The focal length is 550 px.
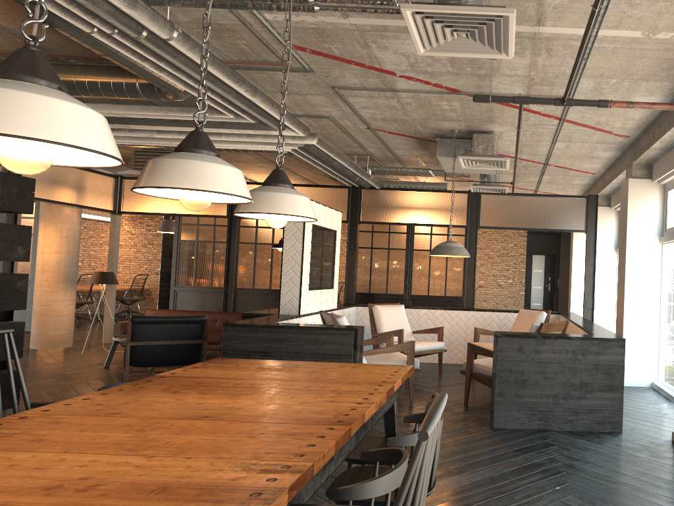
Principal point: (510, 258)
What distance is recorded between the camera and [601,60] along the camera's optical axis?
4423 mm

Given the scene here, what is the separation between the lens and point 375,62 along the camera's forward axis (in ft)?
15.2

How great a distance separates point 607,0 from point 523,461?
10.4 feet

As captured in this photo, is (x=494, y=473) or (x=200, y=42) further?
(x=200, y=42)

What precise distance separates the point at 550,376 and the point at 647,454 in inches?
40.8

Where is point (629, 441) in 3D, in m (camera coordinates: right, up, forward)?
(0.99, -1.52, 4.56)

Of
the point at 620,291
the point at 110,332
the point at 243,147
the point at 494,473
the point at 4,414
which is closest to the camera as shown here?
the point at 494,473

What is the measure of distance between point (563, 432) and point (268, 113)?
3.97 meters

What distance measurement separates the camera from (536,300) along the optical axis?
16308mm

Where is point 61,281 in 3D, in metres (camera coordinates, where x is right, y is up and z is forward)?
(-6.70, -0.33, 8.17)

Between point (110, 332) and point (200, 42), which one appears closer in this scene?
point (200, 42)

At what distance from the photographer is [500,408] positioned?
15.8 ft

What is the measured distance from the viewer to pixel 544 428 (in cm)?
480

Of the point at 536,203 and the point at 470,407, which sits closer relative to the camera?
the point at 470,407

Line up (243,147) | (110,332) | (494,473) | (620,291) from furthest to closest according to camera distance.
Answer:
(110,332), (620,291), (243,147), (494,473)

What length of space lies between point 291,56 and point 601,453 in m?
4.10

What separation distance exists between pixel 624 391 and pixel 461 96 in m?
3.94

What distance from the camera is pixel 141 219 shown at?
13755 millimetres

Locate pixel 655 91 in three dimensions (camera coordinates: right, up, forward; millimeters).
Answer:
(1339, 1547, 5088)

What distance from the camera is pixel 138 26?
3303 millimetres

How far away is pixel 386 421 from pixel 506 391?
6.68 ft

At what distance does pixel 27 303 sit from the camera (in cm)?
996

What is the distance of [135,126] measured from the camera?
18.4 ft
